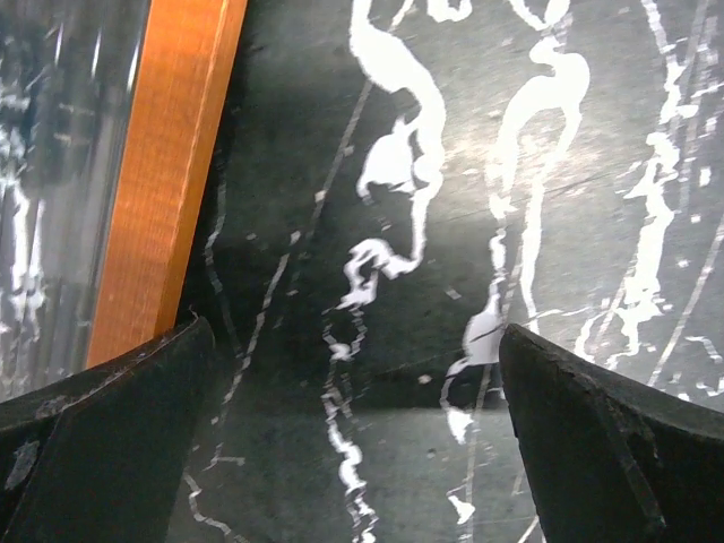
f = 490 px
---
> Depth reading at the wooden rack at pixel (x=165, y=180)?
12.6 cm from the camera.
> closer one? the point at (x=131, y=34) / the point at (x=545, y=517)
The point at (x=545, y=517) is nearer.
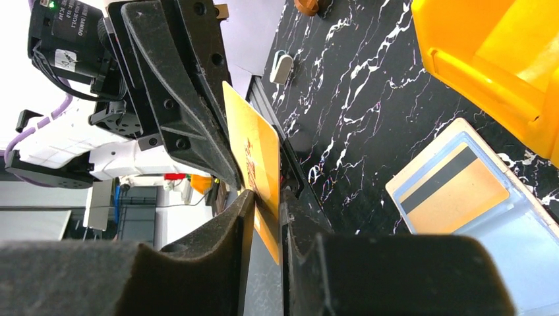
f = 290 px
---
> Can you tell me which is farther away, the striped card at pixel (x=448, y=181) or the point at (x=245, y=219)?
The farther one is the striped card at pixel (x=448, y=181).
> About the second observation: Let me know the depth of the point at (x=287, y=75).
It's roughly 58.6 cm from the lens.
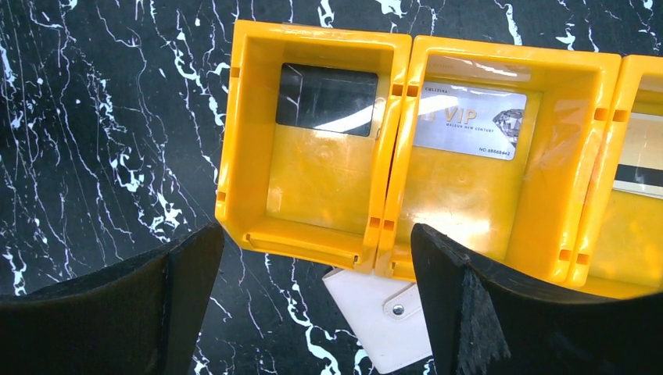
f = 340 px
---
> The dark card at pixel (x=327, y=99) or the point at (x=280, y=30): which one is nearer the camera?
The point at (x=280, y=30) sits closer.
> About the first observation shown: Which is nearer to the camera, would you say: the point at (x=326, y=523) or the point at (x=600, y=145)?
The closer one is the point at (x=600, y=145).
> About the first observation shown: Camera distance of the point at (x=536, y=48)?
13.3 cm.
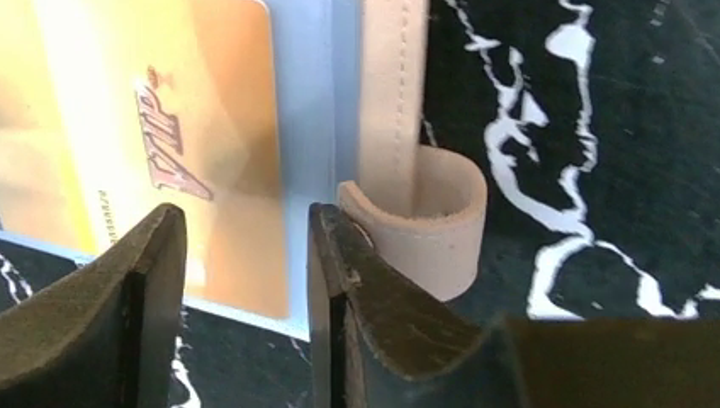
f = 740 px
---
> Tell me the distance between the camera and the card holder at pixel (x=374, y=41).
Approximately 13.4 cm.
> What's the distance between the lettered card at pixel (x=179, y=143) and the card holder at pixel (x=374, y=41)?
Just about 5.5 cm.
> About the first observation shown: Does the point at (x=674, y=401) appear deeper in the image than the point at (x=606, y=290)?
No
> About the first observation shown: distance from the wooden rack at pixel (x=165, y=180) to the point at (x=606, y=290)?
About 13.0 cm, straight-line.
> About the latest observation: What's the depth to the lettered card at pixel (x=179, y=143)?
It's roughly 16.3 cm from the lens.
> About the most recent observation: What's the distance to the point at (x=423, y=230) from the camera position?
About 14.0 cm.
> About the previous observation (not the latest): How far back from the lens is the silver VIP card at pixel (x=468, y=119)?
Looks like 28.1 cm.
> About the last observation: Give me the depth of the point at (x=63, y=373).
Close to 7.1 cm.
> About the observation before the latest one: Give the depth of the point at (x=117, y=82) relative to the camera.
Approximately 33.6 cm.
